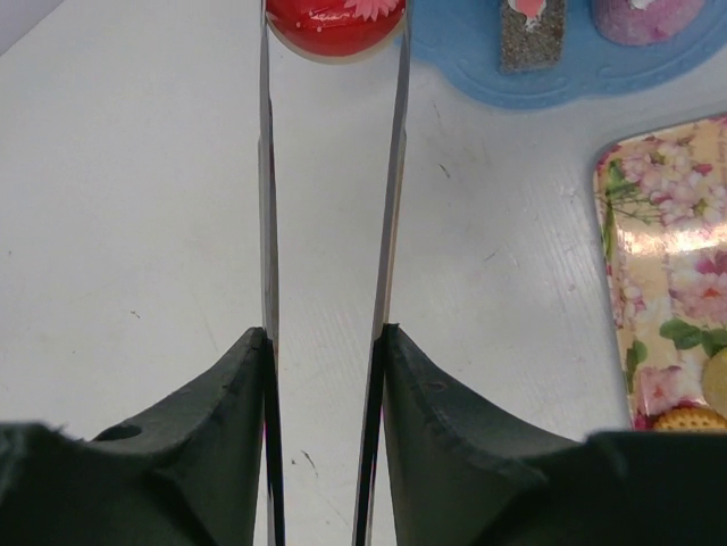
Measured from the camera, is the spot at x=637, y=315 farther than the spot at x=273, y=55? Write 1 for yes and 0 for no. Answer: 0
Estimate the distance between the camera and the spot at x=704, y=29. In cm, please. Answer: approximately 28.3 cm
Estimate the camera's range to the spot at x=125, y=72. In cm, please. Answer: approximately 42.2 cm
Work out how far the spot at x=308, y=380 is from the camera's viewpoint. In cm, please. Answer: approximately 41.3 cm
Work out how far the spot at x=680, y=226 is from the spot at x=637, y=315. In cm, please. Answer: approximately 6.0 cm
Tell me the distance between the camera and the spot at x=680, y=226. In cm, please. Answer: approximately 31.1 cm
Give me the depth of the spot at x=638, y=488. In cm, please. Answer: approximately 3.3 cm
